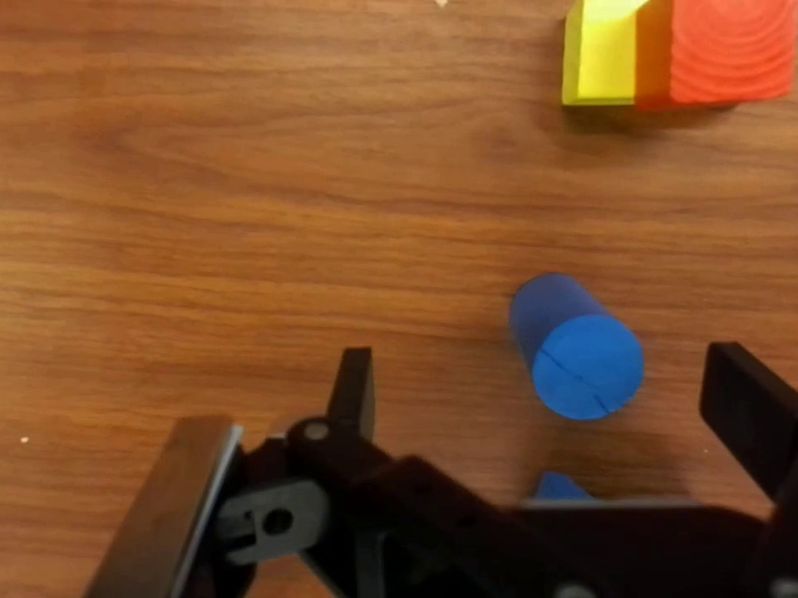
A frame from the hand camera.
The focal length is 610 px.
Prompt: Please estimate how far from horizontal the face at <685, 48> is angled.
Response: 4°

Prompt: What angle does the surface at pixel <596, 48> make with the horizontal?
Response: 4°

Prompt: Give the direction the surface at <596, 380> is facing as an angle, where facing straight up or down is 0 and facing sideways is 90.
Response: 2°

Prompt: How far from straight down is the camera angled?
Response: 13°

